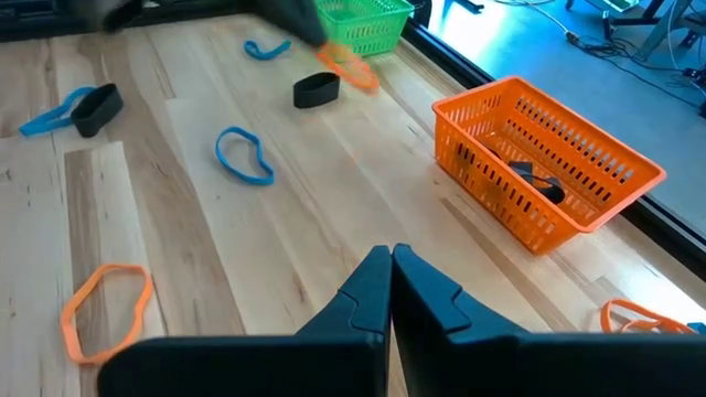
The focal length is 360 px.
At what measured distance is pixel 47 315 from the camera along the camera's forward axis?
0.702 feet

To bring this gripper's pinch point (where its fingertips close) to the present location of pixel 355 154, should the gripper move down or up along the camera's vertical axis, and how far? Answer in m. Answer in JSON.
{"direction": "up", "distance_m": 0.059}

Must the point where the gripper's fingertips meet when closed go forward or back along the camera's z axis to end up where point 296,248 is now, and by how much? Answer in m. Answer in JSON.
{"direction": "forward", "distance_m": 0.153}

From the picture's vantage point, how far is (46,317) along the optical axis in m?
0.213

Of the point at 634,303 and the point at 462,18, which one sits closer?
the point at 634,303

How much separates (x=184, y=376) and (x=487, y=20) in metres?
3.049

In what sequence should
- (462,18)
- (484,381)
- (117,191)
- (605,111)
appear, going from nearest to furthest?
(484,381) → (117,191) → (605,111) → (462,18)

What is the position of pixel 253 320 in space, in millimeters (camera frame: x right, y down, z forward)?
(-67, 77, 224)

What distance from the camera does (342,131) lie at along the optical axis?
1.157 feet

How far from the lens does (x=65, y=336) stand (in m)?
0.205

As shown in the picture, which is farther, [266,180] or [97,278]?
[266,180]

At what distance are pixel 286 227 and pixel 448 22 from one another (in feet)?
8.806

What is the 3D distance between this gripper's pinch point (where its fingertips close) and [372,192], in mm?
197

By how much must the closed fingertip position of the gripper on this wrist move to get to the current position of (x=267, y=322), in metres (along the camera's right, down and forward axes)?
(-0.069, 0.060, 0.115)

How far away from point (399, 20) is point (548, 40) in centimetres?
256.0

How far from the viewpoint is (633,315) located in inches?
9.85

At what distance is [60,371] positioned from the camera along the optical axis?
196 mm

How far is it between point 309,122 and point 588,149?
0.832 ft

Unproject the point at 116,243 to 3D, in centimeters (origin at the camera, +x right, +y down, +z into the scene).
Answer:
(-17.2, 3.2, 25.0)

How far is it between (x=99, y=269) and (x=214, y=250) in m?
0.071

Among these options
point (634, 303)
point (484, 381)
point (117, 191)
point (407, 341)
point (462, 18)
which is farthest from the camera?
point (462, 18)

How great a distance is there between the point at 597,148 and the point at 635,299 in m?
0.123

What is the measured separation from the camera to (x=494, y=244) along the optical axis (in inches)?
11.06

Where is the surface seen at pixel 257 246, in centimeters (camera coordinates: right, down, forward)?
(-7.4, 3.5, 26.0)

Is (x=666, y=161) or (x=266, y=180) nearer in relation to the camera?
(x=266, y=180)

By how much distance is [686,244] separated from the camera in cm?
28.0

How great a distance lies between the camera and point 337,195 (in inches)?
11.74
